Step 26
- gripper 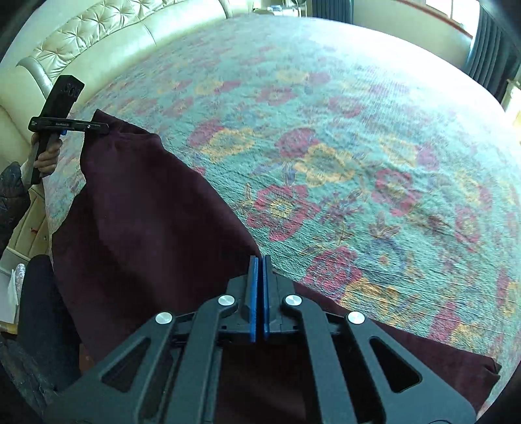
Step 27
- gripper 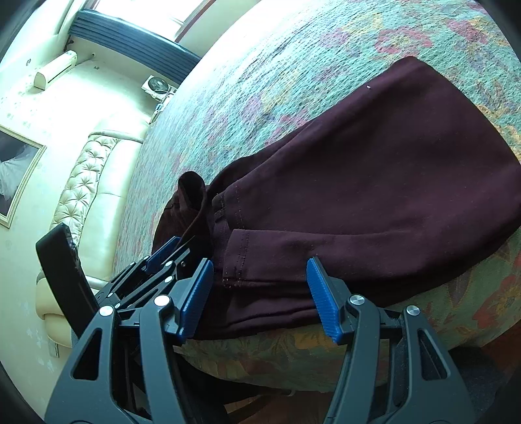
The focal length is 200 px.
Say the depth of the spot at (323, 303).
Close to 0.085 metres.
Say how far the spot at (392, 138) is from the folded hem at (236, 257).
Roughly 0.164 metres in a straight line.
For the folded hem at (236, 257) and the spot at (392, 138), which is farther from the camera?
The folded hem at (236, 257) is the more distant one.
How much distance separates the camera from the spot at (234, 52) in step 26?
Roughly 0.451 metres.
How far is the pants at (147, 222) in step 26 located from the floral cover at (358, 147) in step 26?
Straight line: 0.287 metres.
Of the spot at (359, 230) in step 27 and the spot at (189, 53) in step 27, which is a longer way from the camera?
That's the spot at (189, 53) in step 27.
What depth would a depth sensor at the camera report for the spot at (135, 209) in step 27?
Estimated at 0.879 metres.
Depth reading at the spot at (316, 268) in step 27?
0.104 metres, roughly.
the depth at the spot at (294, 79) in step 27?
Approximately 0.244 metres.
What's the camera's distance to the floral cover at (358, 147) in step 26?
Depth: 0.246 metres.
